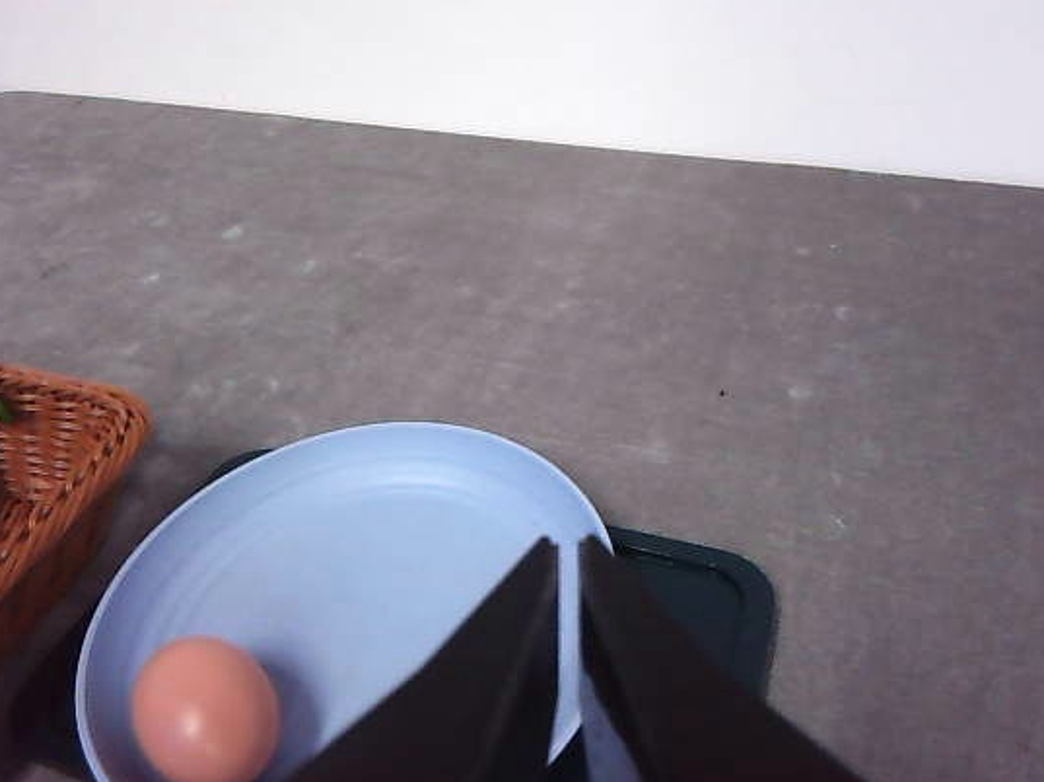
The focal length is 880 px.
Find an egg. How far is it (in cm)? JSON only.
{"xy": [205, 709], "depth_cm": 28.5}
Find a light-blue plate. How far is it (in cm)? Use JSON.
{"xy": [335, 557], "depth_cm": 38.4}
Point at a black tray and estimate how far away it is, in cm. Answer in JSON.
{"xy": [714, 592], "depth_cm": 36.8}
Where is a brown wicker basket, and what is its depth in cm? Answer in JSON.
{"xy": [14, 489], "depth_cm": 42.0}
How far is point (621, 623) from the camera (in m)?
0.095
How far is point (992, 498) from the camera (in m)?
0.409
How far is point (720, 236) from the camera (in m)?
0.611
